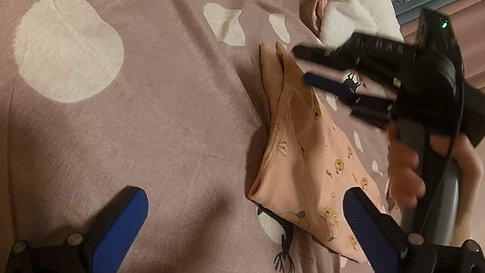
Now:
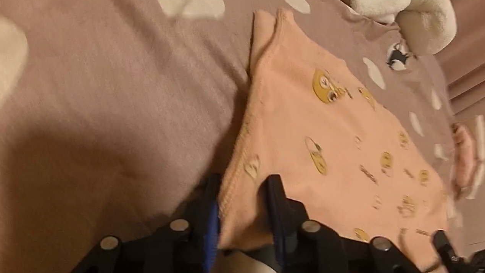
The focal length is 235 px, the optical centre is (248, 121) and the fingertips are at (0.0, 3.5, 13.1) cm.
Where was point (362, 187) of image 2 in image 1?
[326, 181]
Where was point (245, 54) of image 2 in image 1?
[258, 77]
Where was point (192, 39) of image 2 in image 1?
[231, 64]
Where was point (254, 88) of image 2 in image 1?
[274, 104]
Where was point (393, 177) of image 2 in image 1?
[343, 178]
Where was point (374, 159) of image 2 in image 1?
[331, 163]
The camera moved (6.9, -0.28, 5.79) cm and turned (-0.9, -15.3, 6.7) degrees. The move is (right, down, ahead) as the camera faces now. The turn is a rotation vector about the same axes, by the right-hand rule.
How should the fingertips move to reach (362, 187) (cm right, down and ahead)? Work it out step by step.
Match in image 1: (326, 181)
Lens distortion: too large to triangulate
Depth ≈ 17.4 cm
Right of the camera ≈ 9.5 cm
Down from the camera ≈ 5.5 cm
From the fingertips = (right, down, depth) - fingertips = (9.5, 5.5, 17.4) - (0.0, 3.5, 13.1) = (9.5, 2.0, 4.3) cm
Between the fingers? no
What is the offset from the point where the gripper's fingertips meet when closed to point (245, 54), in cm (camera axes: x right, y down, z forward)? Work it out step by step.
Match in image 1: (258, 77)
Lens distortion: small
With the camera's turn undone = (258, 77) rotated by (0.9, 15.3, -6.7) degrees = (317, 66)
Shift in x = 317 - 245 = 72 px
Pixels from centre = 317 - 248 = 69 px
Depth = (focal length · move right - pixels from centre · move ahead) / shift = (235 · 6.9 - 69 · 5.79) / 72 = (1621.5 - 399.51) / 72 = 1221.99 / 72 = 17.0 cm
Right of the camera ≈ -0.3 cm
Down from the camera ≈ -5.0 cm
From the fingertips = (right, down, depth) - fingertips = (-0.3, -5.0, 17.0) - (0.0, 3.5, 13.1) = (-0.3, -8.5, 3.9) cm
Between the fingers? no
